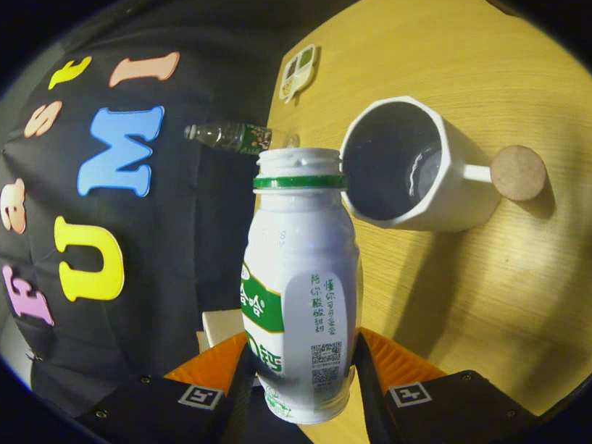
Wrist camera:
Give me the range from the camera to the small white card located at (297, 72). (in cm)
Its depth is about 44.8 cm.
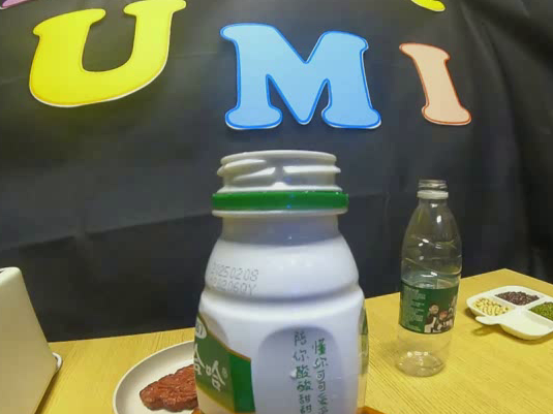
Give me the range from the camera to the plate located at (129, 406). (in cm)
Its depth is about 23.7 cm.
